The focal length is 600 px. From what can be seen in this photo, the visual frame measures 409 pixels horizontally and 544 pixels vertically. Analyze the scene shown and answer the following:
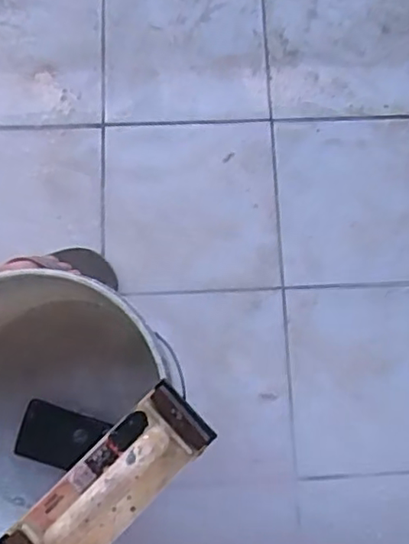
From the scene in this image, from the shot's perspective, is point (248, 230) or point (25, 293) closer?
point (25, 293)

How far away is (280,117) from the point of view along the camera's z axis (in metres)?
1.067

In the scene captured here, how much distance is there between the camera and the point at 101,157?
3.533ft

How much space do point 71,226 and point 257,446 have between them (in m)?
0.488

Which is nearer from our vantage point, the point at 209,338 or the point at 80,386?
the point at 80,386

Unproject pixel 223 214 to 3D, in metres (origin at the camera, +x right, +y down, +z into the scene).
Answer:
(0.034, -0.103, 1.058)

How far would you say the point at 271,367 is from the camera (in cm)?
100.7

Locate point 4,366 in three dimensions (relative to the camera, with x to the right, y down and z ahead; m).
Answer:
(-0.277, 0.130, 0.856)

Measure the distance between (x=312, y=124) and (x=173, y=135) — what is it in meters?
0.256

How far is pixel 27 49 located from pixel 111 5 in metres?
0.183

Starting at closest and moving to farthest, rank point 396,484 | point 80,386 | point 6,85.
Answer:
point 80,386
point 396,484
point 6,85

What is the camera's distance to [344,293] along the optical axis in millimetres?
1035

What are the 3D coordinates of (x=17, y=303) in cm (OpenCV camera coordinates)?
(-26.0, 4.3, 85.2)

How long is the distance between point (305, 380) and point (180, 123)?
507 millimetres

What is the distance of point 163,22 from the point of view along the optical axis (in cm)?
111.1

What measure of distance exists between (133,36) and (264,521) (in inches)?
34.80

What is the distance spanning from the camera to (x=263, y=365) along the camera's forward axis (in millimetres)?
1012

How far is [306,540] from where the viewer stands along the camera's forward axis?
0.979 m

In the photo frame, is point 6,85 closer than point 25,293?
No

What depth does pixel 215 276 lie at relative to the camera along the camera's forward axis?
40.93 inches

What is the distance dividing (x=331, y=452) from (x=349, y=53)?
716 mm

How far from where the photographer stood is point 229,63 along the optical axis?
1.087 m

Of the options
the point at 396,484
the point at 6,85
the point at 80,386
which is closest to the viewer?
the point at 80,386
